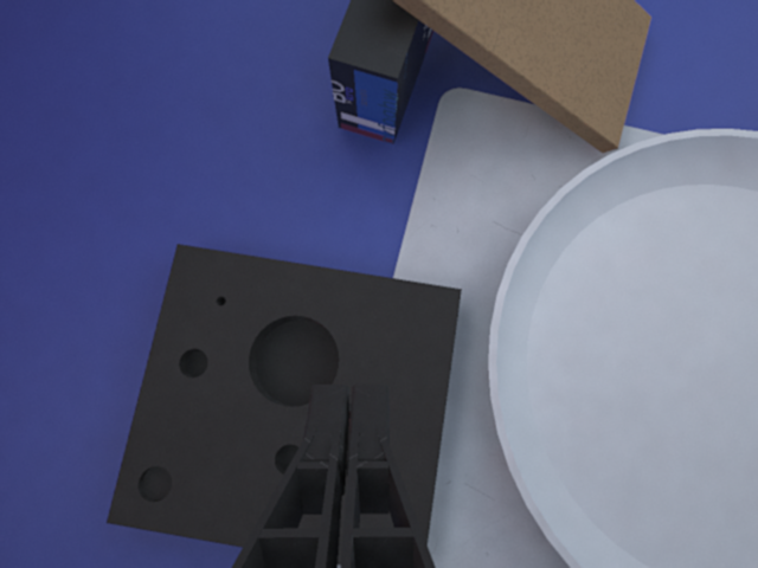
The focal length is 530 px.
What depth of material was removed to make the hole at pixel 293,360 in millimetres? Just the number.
15
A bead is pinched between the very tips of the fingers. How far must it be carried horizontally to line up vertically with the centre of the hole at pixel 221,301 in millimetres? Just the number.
78
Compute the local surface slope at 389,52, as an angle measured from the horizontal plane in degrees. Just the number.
0
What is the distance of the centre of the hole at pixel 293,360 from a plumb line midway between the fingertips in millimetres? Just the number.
35
